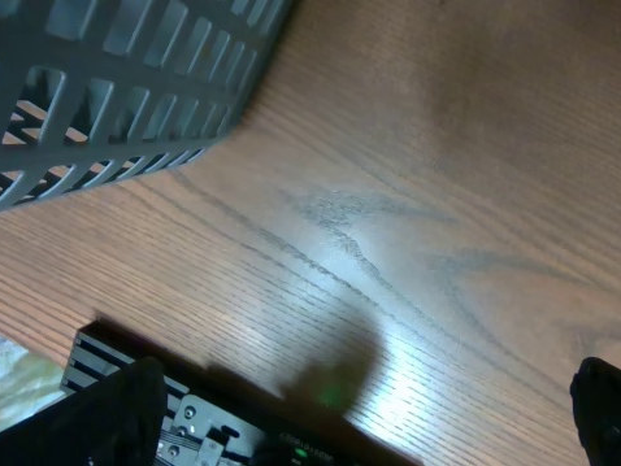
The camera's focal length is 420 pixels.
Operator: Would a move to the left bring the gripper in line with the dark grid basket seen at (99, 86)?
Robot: Yes
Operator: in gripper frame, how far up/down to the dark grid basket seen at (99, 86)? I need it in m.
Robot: Up 0.053 meters.
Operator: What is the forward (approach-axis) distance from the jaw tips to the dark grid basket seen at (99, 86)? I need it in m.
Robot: Roughly 0.092 meters.
